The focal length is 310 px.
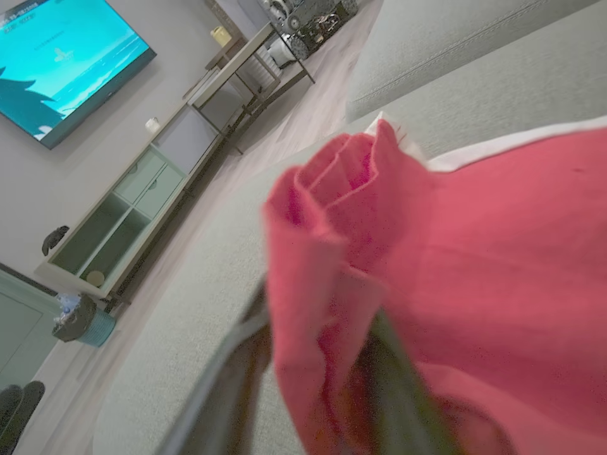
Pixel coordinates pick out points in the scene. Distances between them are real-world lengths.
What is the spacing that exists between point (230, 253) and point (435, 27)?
0.442 m

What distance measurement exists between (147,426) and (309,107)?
1.902 m

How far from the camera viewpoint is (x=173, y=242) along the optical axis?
81.48 inches

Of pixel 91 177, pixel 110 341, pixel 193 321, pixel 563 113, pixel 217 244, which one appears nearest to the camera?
pixel 563 113

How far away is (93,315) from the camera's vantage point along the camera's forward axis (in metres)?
1.663

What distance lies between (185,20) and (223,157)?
1.367 meters

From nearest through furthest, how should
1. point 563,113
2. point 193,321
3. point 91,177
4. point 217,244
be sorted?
point 563,113
point 193,321
point 217,244
point 91,177

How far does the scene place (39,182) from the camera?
6.398ft

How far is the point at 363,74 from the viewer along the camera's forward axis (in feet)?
1.886

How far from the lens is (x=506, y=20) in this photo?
397mm

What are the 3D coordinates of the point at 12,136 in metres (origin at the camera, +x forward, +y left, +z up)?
(1.906, 1.773, 0.560)

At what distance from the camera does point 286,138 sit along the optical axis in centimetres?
187.7

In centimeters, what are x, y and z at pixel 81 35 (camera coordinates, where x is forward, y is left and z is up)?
(226.2, 156.6, 136.2)

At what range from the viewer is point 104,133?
228.0 centimetres

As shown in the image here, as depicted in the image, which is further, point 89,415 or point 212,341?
point 89,415

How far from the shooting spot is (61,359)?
2006 millimetres

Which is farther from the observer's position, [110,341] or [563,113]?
[110,341]

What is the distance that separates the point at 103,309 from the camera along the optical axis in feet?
6.094

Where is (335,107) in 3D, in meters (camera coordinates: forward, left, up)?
(1.660, -0.165, 0.619)

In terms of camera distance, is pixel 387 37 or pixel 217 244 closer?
pixel 217 244

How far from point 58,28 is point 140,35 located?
0.610 meters

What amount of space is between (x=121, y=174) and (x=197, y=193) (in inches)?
23.76

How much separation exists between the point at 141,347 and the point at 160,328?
44 mm
